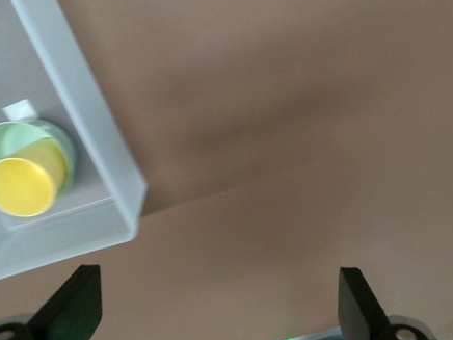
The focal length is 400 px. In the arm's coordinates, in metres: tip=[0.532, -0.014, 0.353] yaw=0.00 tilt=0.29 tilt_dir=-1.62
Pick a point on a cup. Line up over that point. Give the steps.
Cup: pixel (21, 184)
Spot straight below the gripper: (241, 63)
Error right in the picture ≈ -0.252 m
Error up in the picture ≈ -0.111 m
Picture right, in the arm's axes = (cos(yaw), sin(yaw)) = (cos(0.00), sin(0.00)) = (1.000, 0.000)
Picture up, in the arm's axes = (-sin(yaw), cos(yaw)) = (0.000, 1.000)
Move = error right × picture right + error up × picture up = -0.252 × (1.000, 0.000) + (-0.111) × (0.000, 1.000) = (-0.252, -0.111) m
Goal = tip + move = (0.532, -0.014) + (-0.252, -0.111) = (0.280, -0.125) m
Distance to move = √((-0.252)² + (-0.111)²) = 0.275 m
Lined up before moving (within 0.02 m)? 0.275 ≥ 0.02, so no
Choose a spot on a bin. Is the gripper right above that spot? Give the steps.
Bin: pixel (88, 97)
Spot straight below the gripper: (241, 63)
Error right in the picture ≈ -0.179 m
Error up in the picture ≈ -0.025 m
Picture right, in the arm's axes = (cos(yaw), sin(yaw)) = (cos(0.00), sin(0.00)) = (1.000, 0.000)
Picture up, in the arm's axes = (-sin(yaw), cos(yaw)) = (0.000, 1.000)
Move = error right × picture right + error up × picture up = -0.179 × (1.000, 0.000) + (-0.025) × (0.000, 1.000) = (-0.179, -0.025) m
Goal = tip + move = (0.532, -0.014) + (-0.179, -0.025) = (0.353, -0.039) m
Distance to move = √((-0.179)² + (-0.025)²) = 0.181 m
Lined up (within 0.02 m)? 0.181 ≥ 0.02, so no
